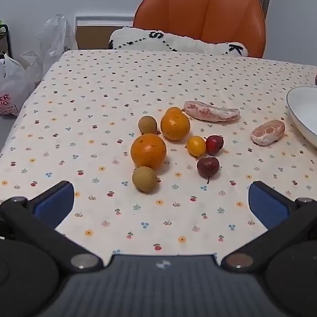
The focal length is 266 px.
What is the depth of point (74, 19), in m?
1.669
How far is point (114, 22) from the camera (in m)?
1.701
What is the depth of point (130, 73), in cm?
51.3
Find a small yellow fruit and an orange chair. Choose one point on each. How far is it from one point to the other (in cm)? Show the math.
Small yellow fruit: at (196, 145), depth ≈ 33.1 cm
Orange chair: at (201, 18), depth ≈ 94.0 cm
Offset across the image ≈ 42.8 cm
Depth offset = 94.0 − 33.1 = 60.9 cm
Straight-line distance = √(offset across the image² + depth offset²) = √(42.8² + 60.9²) = 74.4 cm
